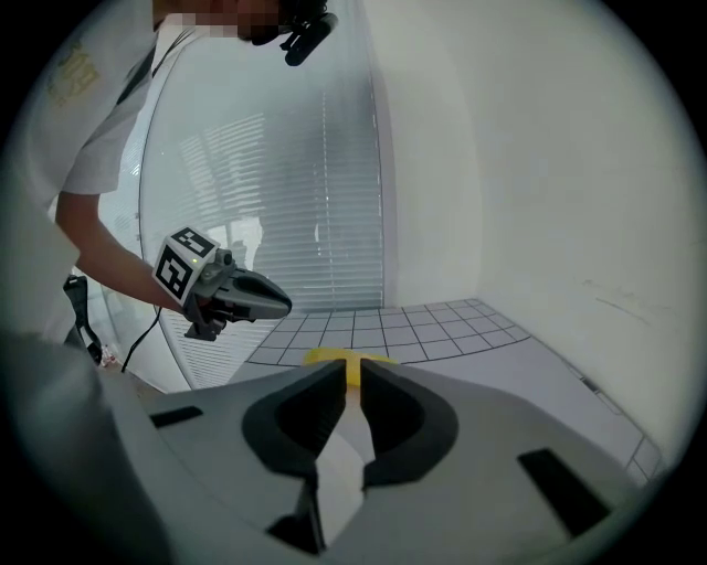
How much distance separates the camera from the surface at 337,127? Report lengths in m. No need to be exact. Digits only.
0.37
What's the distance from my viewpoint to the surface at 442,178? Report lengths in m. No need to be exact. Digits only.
0.38
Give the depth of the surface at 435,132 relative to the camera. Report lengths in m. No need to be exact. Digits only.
0.35
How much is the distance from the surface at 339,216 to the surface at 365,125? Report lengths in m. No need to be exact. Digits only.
0.28
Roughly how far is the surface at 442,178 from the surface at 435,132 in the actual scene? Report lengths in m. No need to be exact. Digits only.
0.14
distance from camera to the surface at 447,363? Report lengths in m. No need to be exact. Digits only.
0.24
